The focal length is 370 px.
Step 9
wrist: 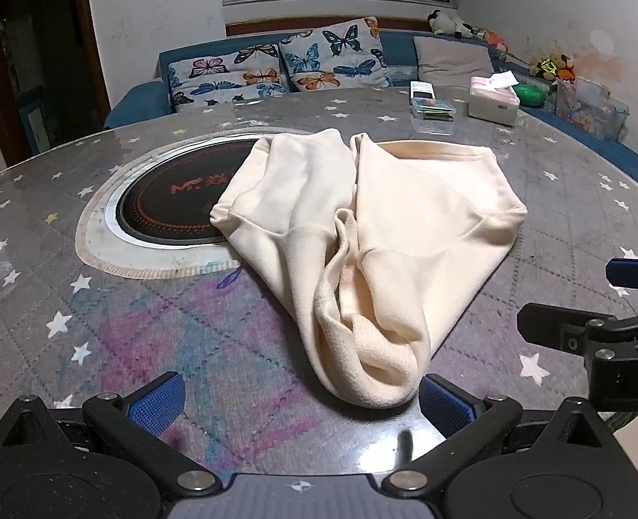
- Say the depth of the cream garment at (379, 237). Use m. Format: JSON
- {"result_m": 0.222}
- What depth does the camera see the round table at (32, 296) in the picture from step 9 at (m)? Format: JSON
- {"result_m": 0.241}
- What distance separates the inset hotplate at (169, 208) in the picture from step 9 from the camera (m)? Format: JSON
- {"result_m": 0.343}
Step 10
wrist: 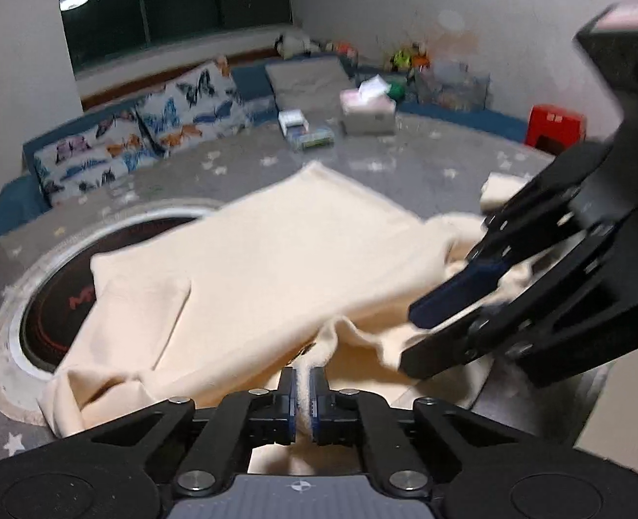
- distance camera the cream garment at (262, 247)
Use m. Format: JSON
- {"result_m": 0.315}
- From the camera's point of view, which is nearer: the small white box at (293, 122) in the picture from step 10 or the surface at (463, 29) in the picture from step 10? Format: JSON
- {"result": "small white box at (293, 122) in the picture from step 10"}
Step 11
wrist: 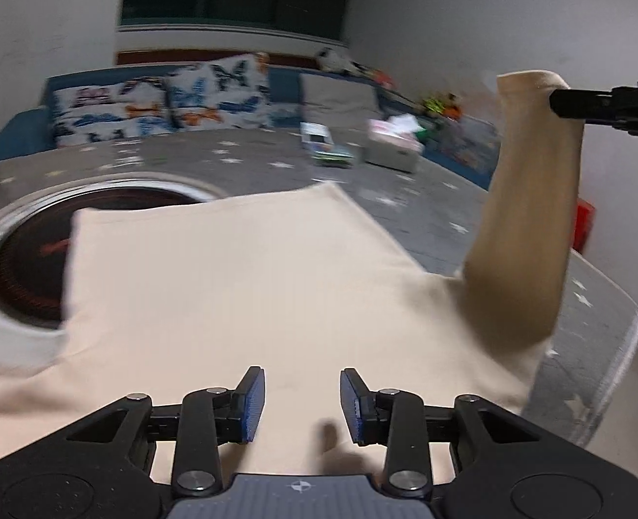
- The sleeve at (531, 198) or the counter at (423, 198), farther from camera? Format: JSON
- {"result": "counter"}
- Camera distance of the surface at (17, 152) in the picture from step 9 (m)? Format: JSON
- {"result_m": 1.791}
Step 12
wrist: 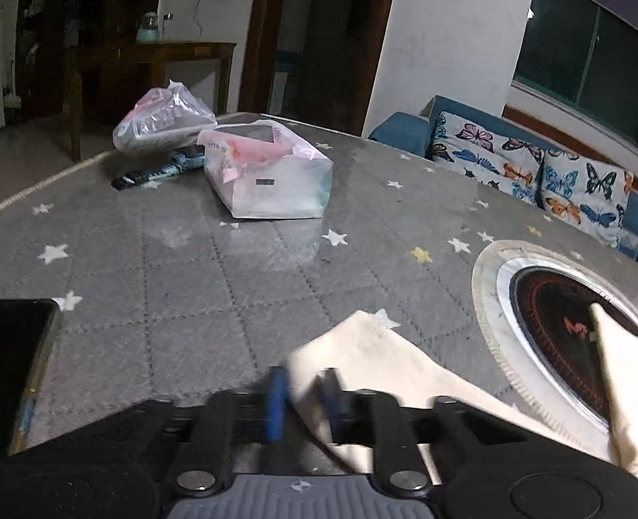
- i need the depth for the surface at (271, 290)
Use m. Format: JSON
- {"result_m": 0.232}
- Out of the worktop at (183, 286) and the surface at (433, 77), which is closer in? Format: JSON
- {"result": "worktop at (183, 286)"}
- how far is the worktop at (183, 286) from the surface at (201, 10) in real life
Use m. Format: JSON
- {"result_m": 2.590}
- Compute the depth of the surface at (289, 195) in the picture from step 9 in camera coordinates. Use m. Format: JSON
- {"result_m": 0.271}
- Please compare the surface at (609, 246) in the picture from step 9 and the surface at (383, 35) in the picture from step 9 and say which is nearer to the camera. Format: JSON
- {"result": "surface at (609, 246) in the picture from step 9"}
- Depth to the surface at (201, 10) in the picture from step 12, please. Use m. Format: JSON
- {"result_m": 1.989}
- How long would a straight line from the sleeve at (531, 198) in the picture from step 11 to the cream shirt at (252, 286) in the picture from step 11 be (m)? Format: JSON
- {"result_m": 0.201}
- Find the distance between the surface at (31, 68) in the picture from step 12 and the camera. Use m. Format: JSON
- {"result_m": 2.433}
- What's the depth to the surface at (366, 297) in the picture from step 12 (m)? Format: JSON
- {"result_m": 0.245}
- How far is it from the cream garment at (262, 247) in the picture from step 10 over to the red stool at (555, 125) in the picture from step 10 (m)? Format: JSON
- {"result_m": 1.811}
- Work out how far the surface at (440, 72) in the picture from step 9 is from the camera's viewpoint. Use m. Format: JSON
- {"result_m": 2.043}
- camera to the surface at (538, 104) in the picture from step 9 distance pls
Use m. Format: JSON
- {"result_m": 1.838}
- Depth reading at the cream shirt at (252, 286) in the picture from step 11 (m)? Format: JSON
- {"result_m": 0.256}
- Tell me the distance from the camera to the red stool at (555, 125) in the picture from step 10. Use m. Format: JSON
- {"result_m": 1.453}
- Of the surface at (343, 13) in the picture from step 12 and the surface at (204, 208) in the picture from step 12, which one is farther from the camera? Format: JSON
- {"result": "surface at (343, 13) in the picture from step 12"}
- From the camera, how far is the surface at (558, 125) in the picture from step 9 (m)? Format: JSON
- {"result_m": 1.593}
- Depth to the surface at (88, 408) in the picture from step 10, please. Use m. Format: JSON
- {"result_m": 0.157}
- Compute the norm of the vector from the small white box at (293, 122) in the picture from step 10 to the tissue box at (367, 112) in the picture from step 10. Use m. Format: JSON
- {"result_m": 0.152}
